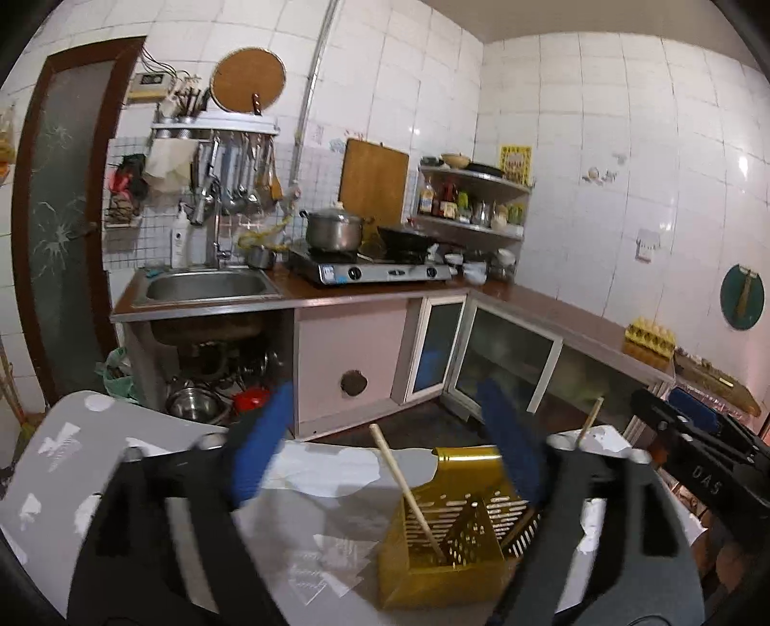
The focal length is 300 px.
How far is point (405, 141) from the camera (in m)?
1.630
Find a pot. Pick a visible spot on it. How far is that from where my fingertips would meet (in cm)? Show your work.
Where the fingertips would meet: at (384, 384), depth ≈ 13.1 cm
Pot: at (335, 230), depth ≈ 115.2 cm
Ahead = object depth - fingertip depth = 115.2 - 13.1 = 102.1 cm
Right of the fingertips ≈ -19.8 cm
Down from the fingertips ≈ -33.8 cm
Distance = √(ahead² + right² + down²) = √(102.1² + (-19.8)² + (-33.8)²) = 109.4 cm
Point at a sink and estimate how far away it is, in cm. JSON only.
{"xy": [207, 284], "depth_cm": 94.3}
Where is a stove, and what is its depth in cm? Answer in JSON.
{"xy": [371, 270], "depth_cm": 117.1}
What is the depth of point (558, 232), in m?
1.576
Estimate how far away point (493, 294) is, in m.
1.453
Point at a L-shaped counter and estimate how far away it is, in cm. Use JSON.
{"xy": [376, 294], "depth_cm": 112.4}
